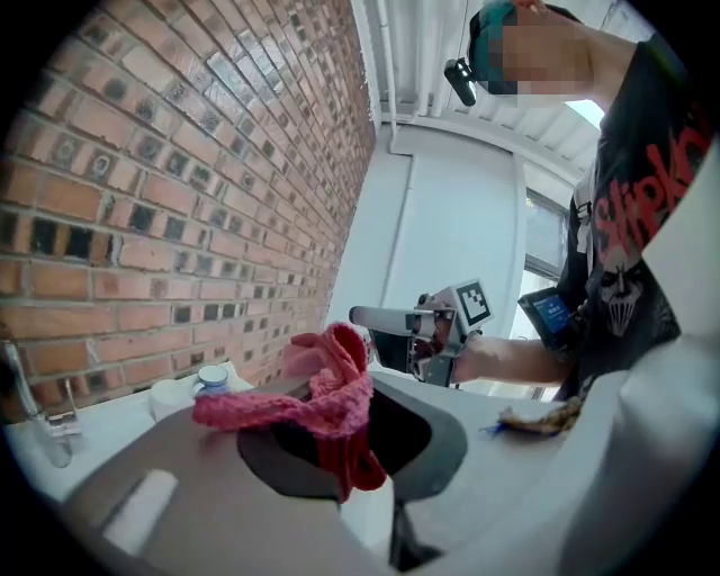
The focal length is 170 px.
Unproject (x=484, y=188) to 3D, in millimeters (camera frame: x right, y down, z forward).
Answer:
(995, -799, 1097)

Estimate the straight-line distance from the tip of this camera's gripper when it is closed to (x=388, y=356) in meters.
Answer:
0.135

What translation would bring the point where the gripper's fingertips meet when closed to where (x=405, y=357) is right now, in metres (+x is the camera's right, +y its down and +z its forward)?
(0.053, 0.048, 0.116)

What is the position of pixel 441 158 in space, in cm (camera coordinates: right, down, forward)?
(67.4, -109.2, 116.6)

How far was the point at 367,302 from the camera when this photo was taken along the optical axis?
1230 millimetres

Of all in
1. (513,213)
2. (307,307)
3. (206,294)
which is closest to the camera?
(206,294)

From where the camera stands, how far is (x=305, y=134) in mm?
492

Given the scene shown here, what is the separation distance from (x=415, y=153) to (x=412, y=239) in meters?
0.803

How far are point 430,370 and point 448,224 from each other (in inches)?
48.32

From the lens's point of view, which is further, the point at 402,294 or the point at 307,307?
the point at 402,294

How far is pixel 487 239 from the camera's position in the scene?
3.562ft

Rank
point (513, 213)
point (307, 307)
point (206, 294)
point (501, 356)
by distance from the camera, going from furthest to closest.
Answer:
point (513, 213) → point (307, 307) → point (206, 294) → point (501, 356)

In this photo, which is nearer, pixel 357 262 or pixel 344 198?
pixel 344 198

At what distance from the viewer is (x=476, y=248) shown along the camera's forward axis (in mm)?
1101

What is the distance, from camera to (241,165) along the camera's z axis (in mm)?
327

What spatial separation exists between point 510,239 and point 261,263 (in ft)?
5.264

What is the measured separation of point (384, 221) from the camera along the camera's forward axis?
124.0 centimetres

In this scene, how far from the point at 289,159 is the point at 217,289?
47.9 centimetres

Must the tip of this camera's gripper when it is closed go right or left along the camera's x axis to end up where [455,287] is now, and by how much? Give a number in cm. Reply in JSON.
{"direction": "right", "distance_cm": 11.1}

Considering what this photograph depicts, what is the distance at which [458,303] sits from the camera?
0.641ft

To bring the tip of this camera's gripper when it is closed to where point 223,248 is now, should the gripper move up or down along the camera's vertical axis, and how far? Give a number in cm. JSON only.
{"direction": "up", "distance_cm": 15.2}

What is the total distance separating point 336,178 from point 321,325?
0.978m

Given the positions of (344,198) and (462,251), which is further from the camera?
(462,251)

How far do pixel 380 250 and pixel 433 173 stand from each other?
2.587 ft

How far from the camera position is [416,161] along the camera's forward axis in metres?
1.198

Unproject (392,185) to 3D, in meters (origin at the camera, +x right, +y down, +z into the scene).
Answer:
(0.239, -0.816, 1.241)

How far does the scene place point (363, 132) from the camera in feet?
3.133
